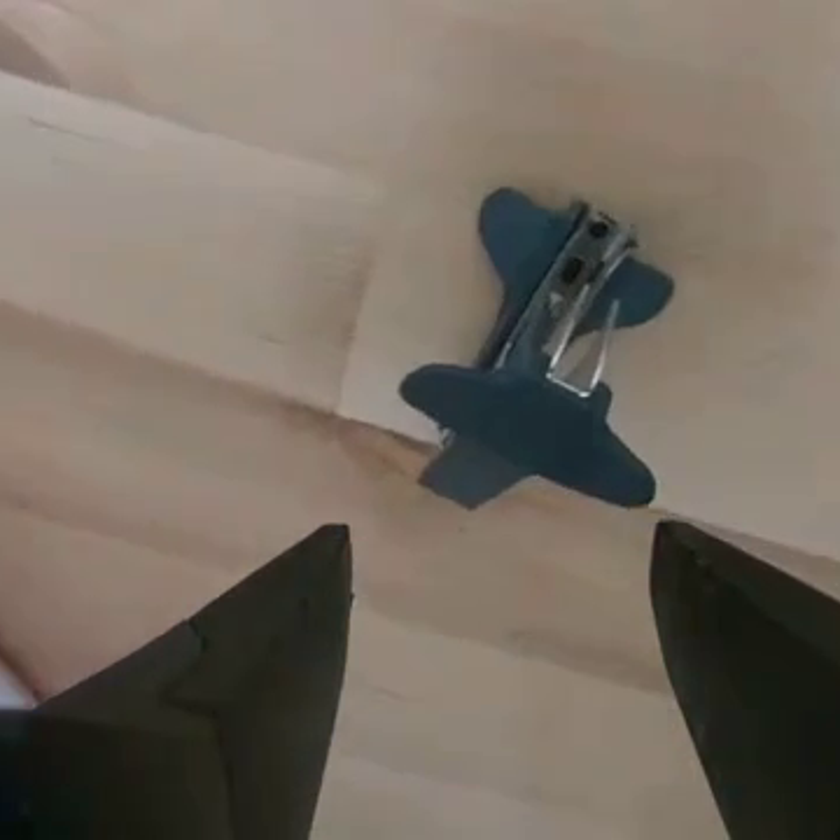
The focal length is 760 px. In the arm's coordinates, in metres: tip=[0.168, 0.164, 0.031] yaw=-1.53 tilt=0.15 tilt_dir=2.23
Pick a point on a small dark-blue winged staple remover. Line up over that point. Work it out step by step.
Small dark-blue winged staple remover: at (530, 372)
Spot straight below the gripper: (519, 434)
Offset right in the image ~ 0.001 m
Offset up in the image ~ 0.012 m
Image right, in the arm's axes = (cos(yaw), sin(yaw)) = (cos(-1.53), sin(-1.53)) = (0.041, -0.999)
Image up, in the arm's axes = (-sin(yaw), cos(yaw)) = (0.999, 0.041)
Move = offset right * image right + offset up * image up = 0.001 * (0.041, -0.999) + 0.012 * (0.999, 0.041) = (0.012, -0.001) m
Goal = tip + move = (0.168, 0.164) + (0.012, -0.001) = (0.180, 0.163) m
Distance to move = sqrt(0.012**2 + (-0.001)**2) = 0.012 m
Lined up to begin with (within 0.02 m)? 0.012 < 0.02, so yes
